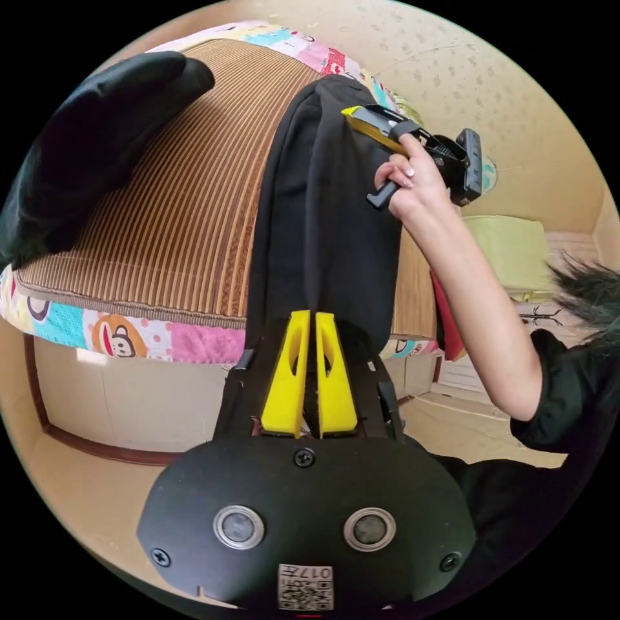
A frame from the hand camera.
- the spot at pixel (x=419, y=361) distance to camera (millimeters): 1705
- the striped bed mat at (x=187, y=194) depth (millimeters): 147
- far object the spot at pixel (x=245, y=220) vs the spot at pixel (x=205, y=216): spot at pixel (x=245, y=220)
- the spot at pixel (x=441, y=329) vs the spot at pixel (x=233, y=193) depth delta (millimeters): 379
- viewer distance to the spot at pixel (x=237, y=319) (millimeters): 195
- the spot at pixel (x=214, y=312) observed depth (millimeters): 180
